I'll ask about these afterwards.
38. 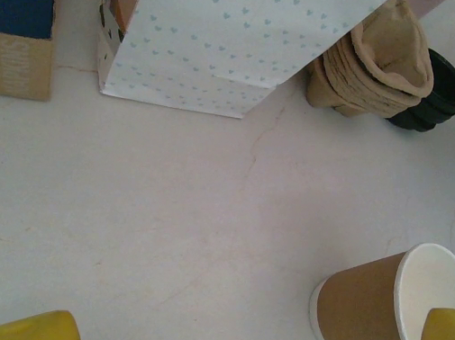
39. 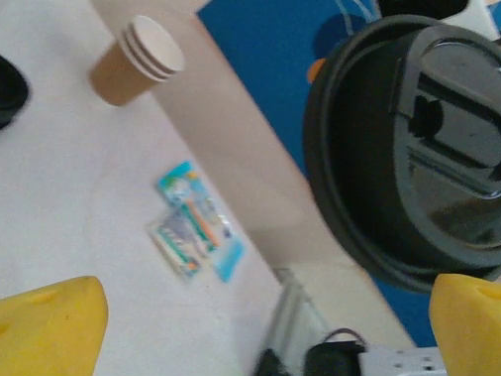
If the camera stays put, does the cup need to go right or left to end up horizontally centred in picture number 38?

left

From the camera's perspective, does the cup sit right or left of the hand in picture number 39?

left

